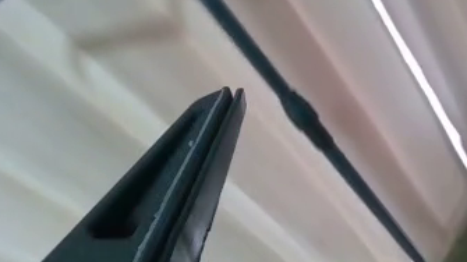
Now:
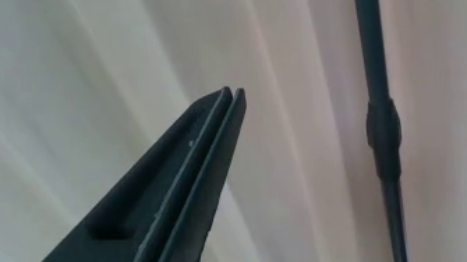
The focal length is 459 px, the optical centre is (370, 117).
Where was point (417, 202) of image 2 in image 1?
[405, 153]
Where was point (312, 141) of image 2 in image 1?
[293, 132]
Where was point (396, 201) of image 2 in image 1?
[341, 158]
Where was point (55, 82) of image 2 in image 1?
[92, 152]
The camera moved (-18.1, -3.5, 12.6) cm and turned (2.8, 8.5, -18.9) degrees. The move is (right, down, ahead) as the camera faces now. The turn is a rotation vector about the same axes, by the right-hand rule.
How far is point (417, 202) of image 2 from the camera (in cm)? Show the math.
Same point in image 1: (405, 153)
Lens distortion: small
Without the rotation = (405, 153) rotated by (-2.8, -8.5, 18.9) degrees = (321, 174)
Parallax in x = 321 − 417 = -96 px
Pixels from centre = 321 − 370 = -49 px
Depth = (focal length × move right − pixels from centre × move ahead) ÷ parallax = (459 × (-18.1) − (-49) × 12.6) ÷ (-96) = (-8307.9 − (-617.4)) ÷ (-96) = -7690.5 ÷ (-96) = 80.1 cm
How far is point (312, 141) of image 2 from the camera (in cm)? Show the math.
Same point in image 1: (293, 132)
Lens distortion: small
Without the rotation = (293, 132) rotated by (-2.8, -8.5, 18.9) degrees = (217, 117)
Parallax in x = 217 − 312 = -95 px
Pixels from centre = 217 − 370 = -153 px
Depth = (focal length × move right − pixels from centre × move ahead) ÷ parallax = (459 × (-18.1) − (-153) × 12.6) ÷ (-95) = (-8307.9 − (-1927.8)) ÷ (-95) = -6380.1 ÷ (-95) = 67.2 cm
